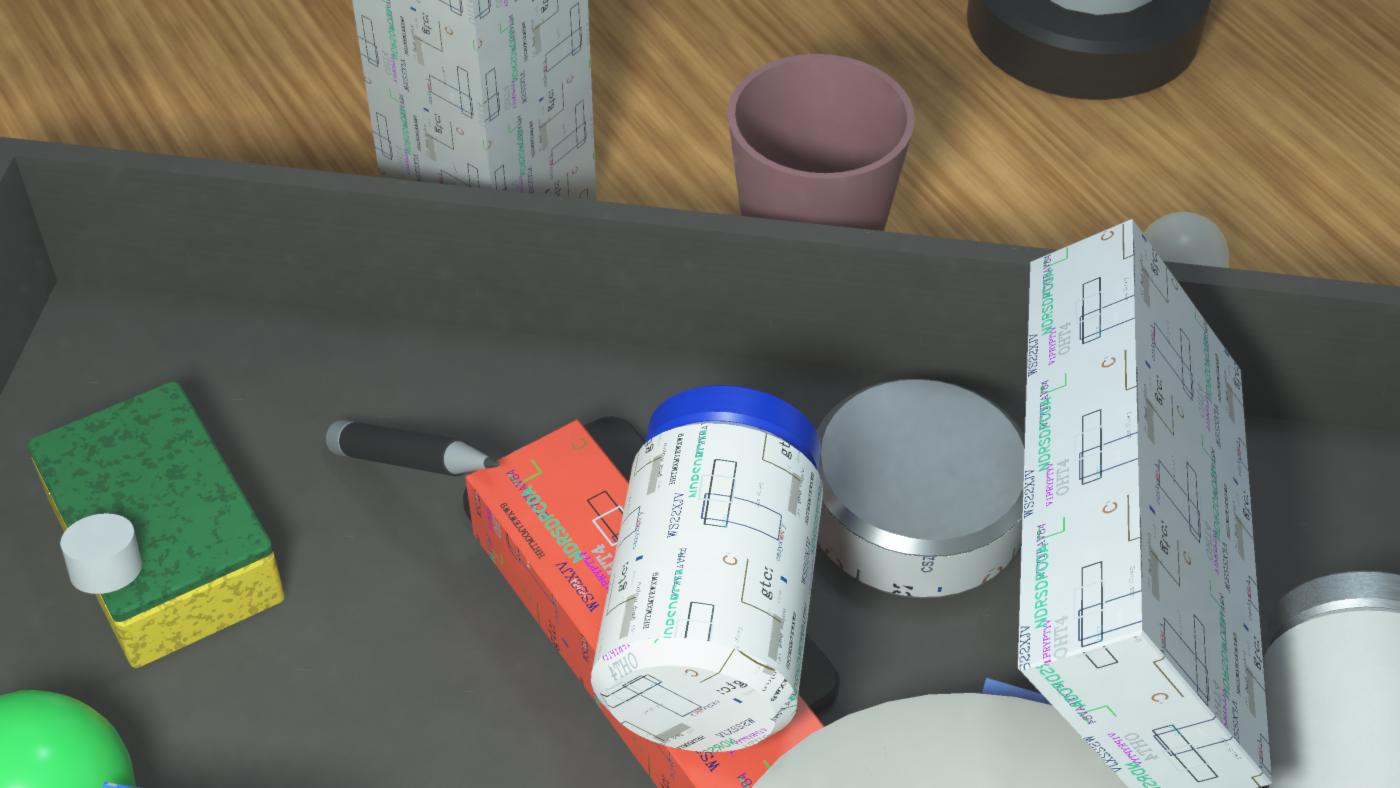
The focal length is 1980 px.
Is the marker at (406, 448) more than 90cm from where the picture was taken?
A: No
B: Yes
A
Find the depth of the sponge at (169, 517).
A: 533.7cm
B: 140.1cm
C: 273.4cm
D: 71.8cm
D
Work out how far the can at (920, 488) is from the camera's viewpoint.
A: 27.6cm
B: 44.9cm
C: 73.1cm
C
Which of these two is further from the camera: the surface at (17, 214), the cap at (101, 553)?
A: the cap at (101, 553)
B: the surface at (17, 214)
B
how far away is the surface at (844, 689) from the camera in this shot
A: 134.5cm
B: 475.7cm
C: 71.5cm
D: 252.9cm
C
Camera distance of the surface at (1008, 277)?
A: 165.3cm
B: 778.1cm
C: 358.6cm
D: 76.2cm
D
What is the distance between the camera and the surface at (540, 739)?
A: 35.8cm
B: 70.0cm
B
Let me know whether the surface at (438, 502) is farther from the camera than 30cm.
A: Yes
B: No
A
